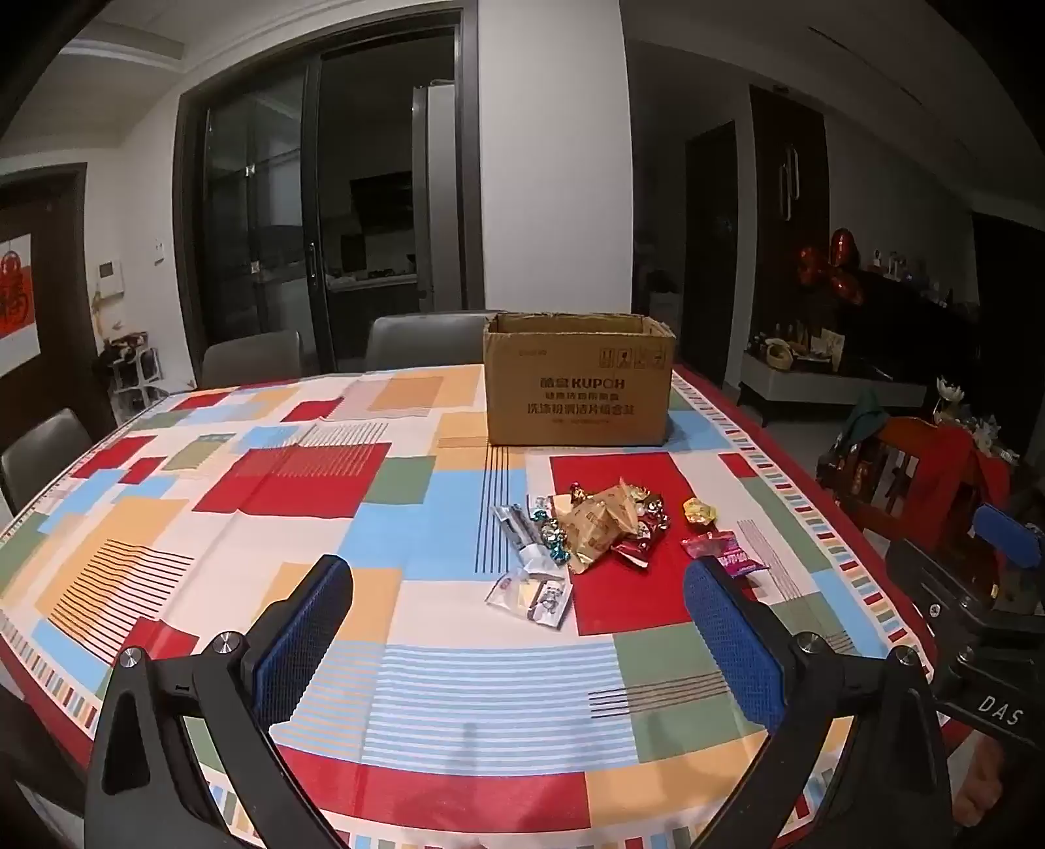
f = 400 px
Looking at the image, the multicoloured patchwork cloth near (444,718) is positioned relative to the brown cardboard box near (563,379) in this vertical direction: down.
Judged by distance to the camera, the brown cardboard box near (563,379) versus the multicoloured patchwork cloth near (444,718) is farther.
